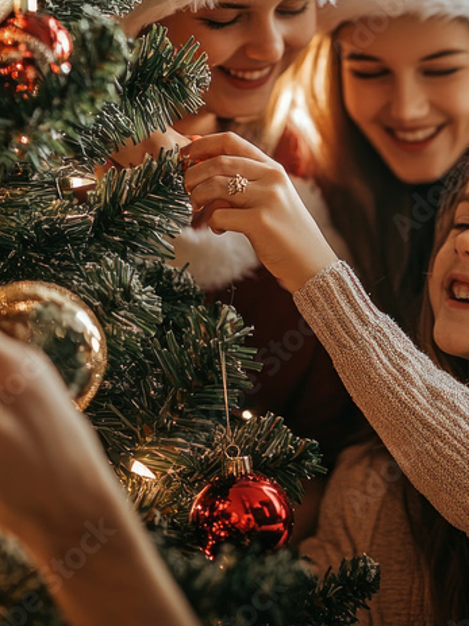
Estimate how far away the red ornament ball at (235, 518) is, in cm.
72.9
